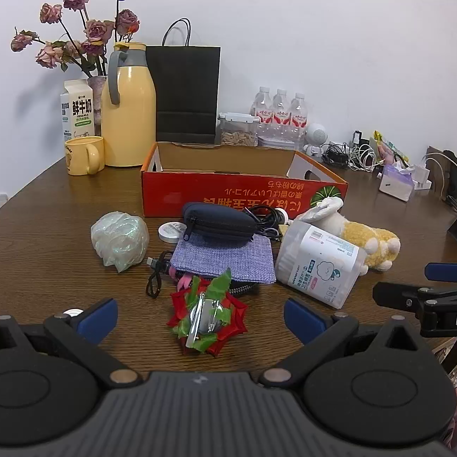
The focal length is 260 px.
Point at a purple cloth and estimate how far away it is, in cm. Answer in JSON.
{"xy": [202, 256], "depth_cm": 25.6}
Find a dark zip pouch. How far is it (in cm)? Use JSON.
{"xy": [207, 219], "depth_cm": 24.3}
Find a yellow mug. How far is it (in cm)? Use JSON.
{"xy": [84, 151], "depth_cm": 52.0}
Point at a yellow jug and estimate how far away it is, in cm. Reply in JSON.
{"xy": [128, 94], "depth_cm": 51.6}
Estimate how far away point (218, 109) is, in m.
0.787
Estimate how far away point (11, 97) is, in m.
0.662
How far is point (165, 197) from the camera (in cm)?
36.5
